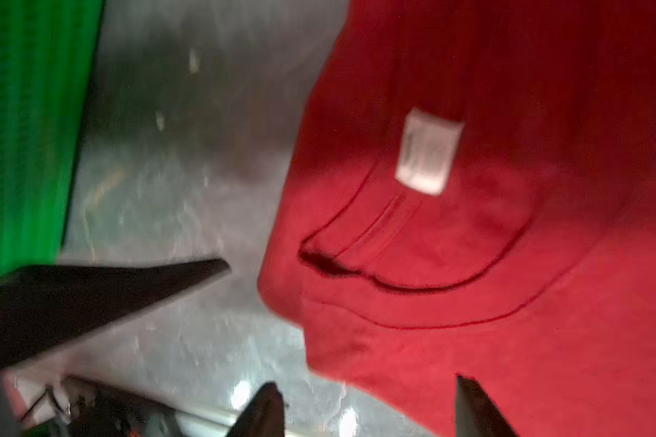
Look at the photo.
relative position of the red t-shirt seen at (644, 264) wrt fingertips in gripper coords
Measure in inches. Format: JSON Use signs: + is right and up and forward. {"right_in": 4, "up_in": 1, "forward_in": 1}
